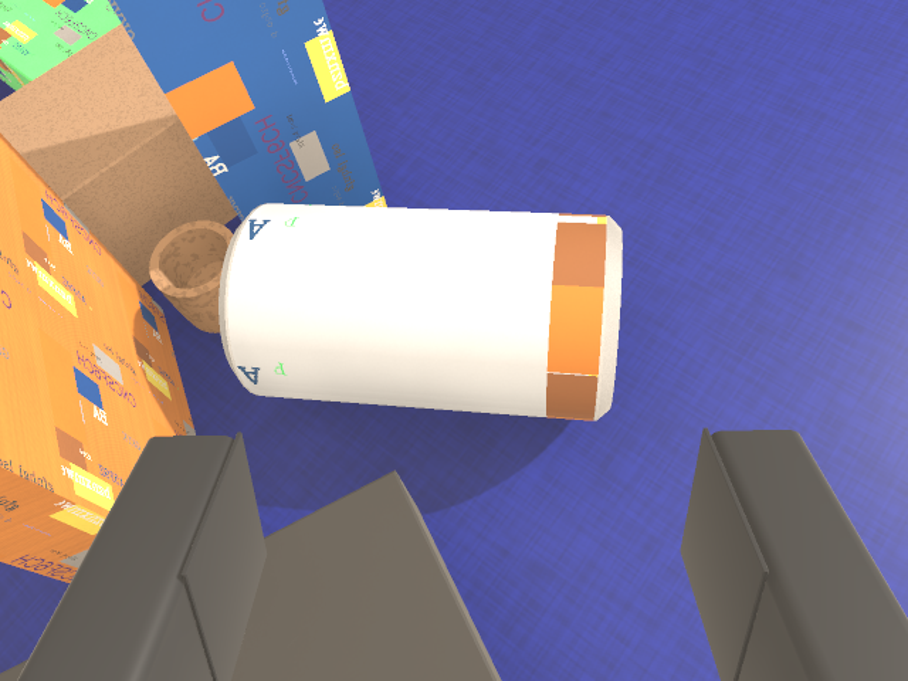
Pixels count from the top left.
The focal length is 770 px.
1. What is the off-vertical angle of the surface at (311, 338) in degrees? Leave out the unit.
43
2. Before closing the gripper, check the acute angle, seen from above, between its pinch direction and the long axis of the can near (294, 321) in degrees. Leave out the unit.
7
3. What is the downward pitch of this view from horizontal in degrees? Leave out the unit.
62
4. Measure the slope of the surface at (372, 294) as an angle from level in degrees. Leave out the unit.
23
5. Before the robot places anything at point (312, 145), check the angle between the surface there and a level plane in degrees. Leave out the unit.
90
